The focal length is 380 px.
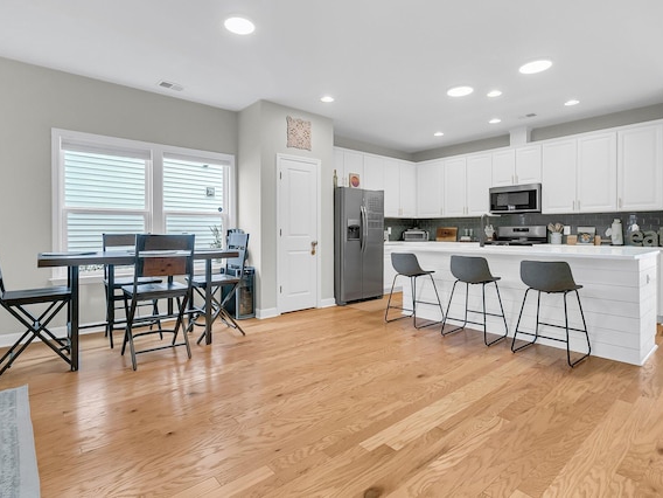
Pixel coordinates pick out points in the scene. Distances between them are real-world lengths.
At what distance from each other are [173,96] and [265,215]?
177 cm

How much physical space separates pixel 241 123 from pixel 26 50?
226 cm

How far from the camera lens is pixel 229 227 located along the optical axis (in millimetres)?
5101

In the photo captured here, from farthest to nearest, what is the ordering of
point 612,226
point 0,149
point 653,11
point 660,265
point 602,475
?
point 612,226
point 660,265
point 0,149
point 653,11
point 602,475

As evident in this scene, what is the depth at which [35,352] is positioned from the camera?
338cm

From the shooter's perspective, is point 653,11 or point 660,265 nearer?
point 653,11

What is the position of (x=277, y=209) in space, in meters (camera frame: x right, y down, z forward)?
(-0.70, -0.51, 4.87)

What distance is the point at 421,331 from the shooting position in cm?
405

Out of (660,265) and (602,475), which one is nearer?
(602,475)

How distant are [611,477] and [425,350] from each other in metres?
1.80

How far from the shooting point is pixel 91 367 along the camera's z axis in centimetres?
302

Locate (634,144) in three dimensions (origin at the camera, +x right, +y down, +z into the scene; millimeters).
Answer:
(3782, -1305, 4715)

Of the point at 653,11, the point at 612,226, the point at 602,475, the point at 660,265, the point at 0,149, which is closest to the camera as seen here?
the point at 602,475

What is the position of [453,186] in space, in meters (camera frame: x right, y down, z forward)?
(2.17, -1.11, 6.72)

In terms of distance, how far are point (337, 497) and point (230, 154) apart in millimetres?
4404

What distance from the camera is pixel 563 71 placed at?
3824 millimetres

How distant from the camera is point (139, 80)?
4.02 meters

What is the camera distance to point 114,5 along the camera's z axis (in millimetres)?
2677

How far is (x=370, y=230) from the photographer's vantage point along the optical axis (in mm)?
5871

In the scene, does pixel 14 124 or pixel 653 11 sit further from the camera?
pixel 14 124

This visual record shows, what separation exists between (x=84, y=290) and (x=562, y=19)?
5015 millimetres

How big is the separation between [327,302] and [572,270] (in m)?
3.12

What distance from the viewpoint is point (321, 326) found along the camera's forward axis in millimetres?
4309
